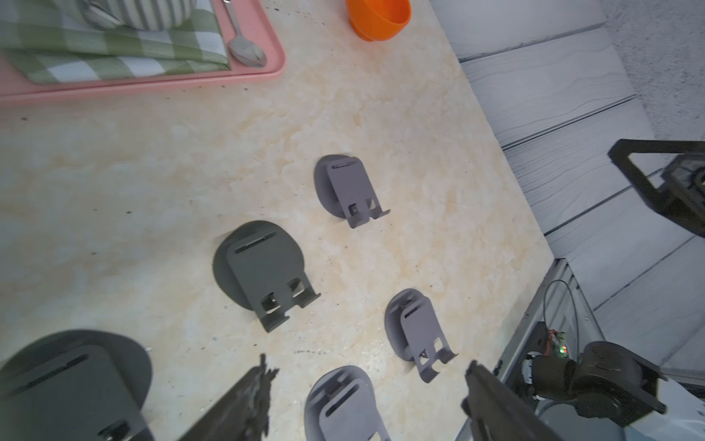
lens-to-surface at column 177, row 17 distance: 22cm
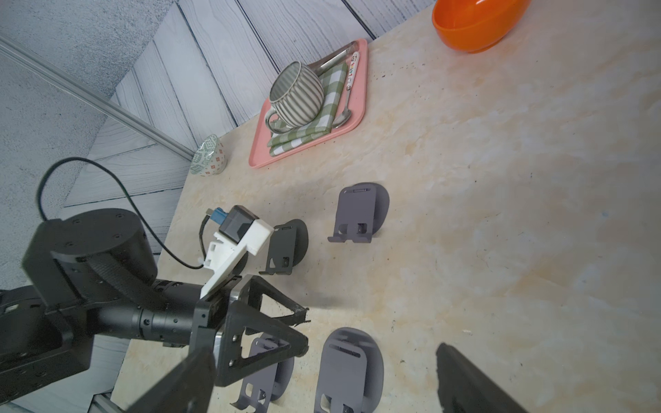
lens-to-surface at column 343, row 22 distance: 46cm
